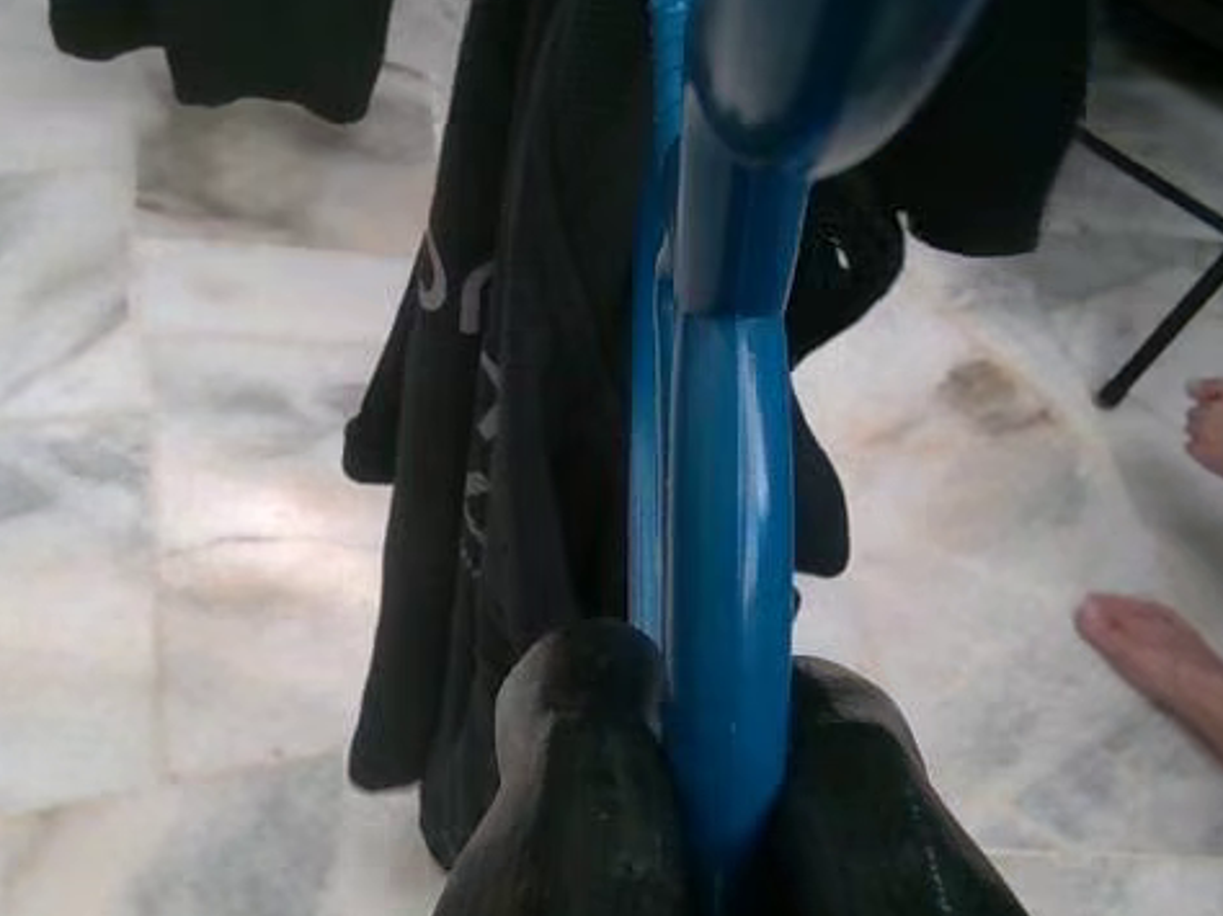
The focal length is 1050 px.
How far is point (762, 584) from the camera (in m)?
0.074
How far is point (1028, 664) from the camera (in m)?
0.947
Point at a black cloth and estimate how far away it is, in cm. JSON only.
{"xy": [187, 3], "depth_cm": 94.3}
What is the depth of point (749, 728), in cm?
7.2
